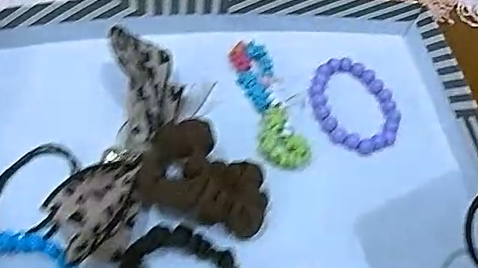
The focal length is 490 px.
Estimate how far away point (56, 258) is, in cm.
23.3
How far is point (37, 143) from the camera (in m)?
0.263
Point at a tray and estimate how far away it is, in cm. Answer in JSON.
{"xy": [373, 225], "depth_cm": 28.6}
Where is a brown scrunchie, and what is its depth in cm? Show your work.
Location: (210, 193)
Opposite edges: (145, 153), (264, 193)
Size in the image = sqrt((264 - 145)**2 + (193 - 153)**2) = 126 px
Real size ~ 6.7 cm
Distance from the camera = focal length * real size / size in the image = 490 * 6.7 / 126 = 26.1 cm
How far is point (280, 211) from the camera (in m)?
0.277
